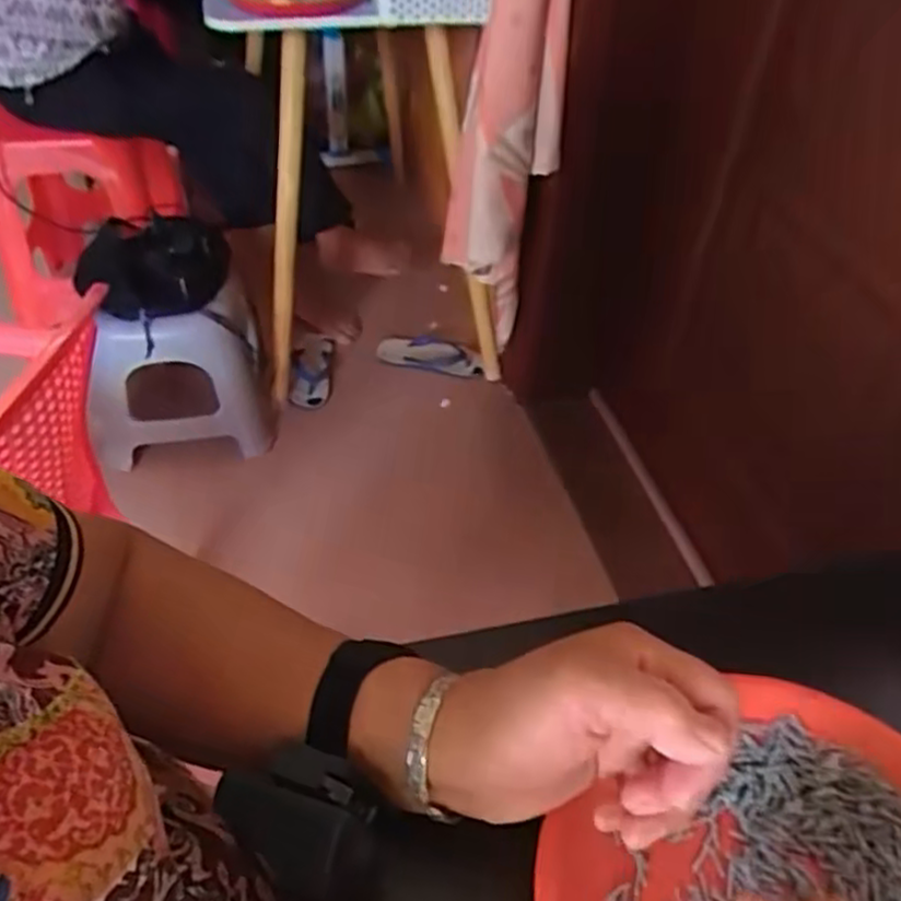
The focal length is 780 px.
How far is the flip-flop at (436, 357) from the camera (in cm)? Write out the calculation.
Opposite edges: (378, 345), (481, 364)
True size ≈ 23.5 cm
Apparent size = sqrt((481 - 378)^2 + (364 - 345)^2) = 105 px
Depth = focal length * true size / apparent size = 780 * 23.5 / 105 = 174.6 cm
